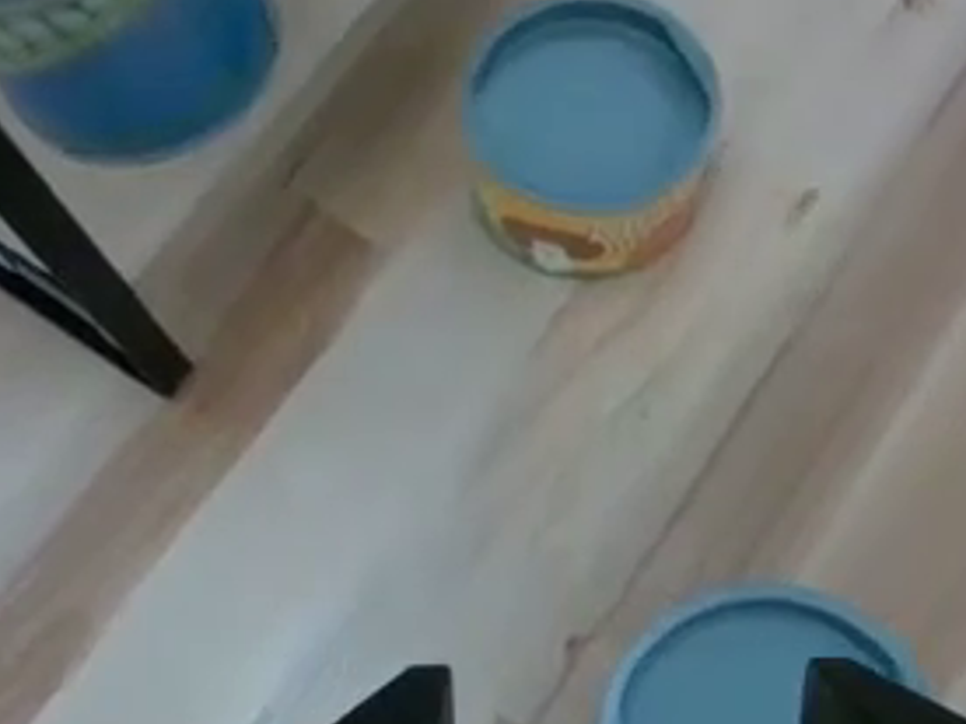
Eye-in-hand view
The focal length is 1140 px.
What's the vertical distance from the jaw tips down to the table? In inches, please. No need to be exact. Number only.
6
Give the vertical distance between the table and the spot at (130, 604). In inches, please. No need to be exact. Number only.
0
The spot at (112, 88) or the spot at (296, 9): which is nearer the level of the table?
spot at (296, 9)
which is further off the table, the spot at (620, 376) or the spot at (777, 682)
spot at (777, 682)
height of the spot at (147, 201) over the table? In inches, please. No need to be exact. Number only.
2
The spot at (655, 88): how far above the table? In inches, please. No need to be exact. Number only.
1
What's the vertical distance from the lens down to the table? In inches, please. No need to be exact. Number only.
11
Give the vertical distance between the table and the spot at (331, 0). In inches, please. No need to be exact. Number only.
2
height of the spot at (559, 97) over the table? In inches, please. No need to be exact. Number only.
1
